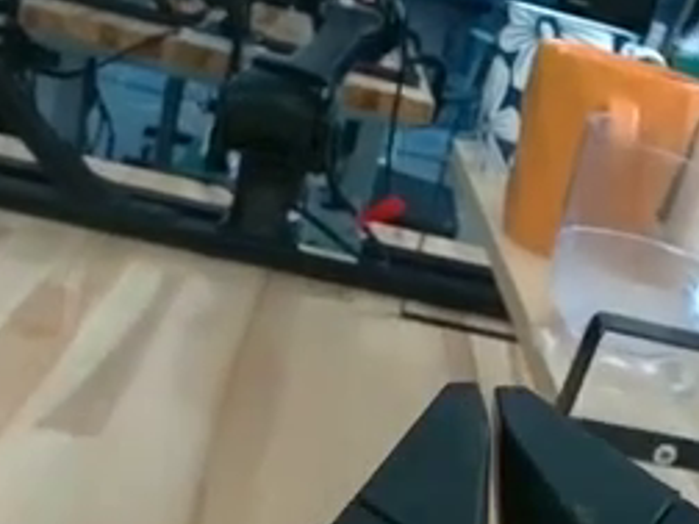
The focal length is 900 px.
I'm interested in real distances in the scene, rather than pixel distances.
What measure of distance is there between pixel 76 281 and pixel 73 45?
1.226 meters

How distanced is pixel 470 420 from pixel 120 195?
0.671 meters

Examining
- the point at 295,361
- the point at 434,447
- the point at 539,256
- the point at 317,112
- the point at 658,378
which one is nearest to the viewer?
the point at 434,447

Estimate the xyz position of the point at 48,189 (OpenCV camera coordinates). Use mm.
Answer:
(-235, -57, 730)

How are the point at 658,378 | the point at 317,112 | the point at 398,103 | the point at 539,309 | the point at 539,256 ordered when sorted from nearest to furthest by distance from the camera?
the point at 658,378 → the point at 539,309 → the point at 539,256 → the point at 317,112 → the point at 398,103

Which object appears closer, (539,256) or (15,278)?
(539,256)

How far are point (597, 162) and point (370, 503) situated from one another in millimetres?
312

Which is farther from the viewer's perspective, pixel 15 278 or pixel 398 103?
pixel 398 103

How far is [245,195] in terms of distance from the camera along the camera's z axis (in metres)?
0.732

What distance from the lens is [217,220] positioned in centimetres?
76.0

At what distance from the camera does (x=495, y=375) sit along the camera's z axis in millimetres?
640

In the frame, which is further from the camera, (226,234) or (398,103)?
(398,103)

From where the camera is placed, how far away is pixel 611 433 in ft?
0.918

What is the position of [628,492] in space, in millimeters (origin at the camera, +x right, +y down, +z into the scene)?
(24, 20, 76)

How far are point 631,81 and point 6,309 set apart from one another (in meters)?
0.398

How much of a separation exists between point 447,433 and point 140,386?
0.458m

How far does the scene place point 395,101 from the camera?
67.42 inches

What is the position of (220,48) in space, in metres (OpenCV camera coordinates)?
(-0.238, -0.401, 1.721)

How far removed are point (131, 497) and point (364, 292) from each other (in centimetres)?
33.7

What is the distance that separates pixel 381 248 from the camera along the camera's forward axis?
2.548 feet

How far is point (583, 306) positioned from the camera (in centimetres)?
31.4

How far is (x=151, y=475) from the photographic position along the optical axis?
17.64 inches

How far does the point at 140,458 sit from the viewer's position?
18.04 inches
